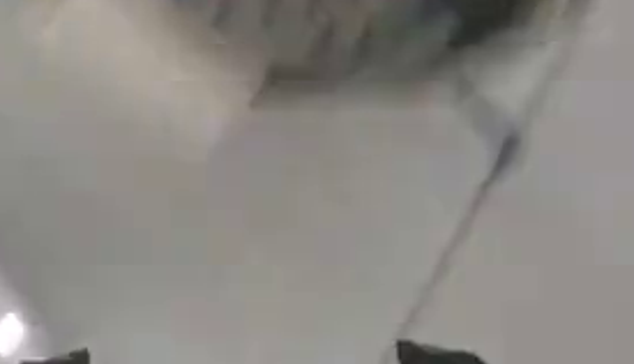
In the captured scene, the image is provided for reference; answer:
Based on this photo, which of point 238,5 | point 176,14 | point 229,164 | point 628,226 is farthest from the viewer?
point 628,226

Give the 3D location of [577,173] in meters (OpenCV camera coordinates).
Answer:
(0.210, -0.007, 0.649)

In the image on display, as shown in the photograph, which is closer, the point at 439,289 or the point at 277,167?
the point at 277,167

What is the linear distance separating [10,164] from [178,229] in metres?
0.116

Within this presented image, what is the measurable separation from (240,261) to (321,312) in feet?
0.248

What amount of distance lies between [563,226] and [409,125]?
168mm

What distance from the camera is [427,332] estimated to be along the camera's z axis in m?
0.589

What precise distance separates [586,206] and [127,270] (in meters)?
0.388

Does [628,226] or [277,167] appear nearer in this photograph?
[277,167]

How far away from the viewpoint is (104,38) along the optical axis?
260mm

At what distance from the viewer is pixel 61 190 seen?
0.449 m

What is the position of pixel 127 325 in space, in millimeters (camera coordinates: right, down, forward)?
(-124, 94, 478)

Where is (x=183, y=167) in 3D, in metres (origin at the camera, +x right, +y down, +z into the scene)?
(-0.088, -0.010, 0.486)

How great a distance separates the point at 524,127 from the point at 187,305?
30.4 centimetres

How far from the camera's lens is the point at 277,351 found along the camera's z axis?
53.3 cm

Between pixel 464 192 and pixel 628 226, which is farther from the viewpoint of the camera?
pixel 628 226

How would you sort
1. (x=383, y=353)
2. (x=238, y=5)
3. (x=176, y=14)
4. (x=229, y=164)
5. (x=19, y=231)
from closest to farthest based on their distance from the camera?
(x=176, y=14)
(x=238, y=5)
(x=19, y=231)
(x=229, y=164)
(x=383, y=353)

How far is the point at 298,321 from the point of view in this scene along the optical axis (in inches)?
21.18

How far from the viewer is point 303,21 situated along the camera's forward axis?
369 millimetres

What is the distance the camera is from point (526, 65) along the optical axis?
0.620m

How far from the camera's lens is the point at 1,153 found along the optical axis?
42.9cm

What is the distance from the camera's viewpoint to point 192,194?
0.491 metres

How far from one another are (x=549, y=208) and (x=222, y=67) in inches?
16.45
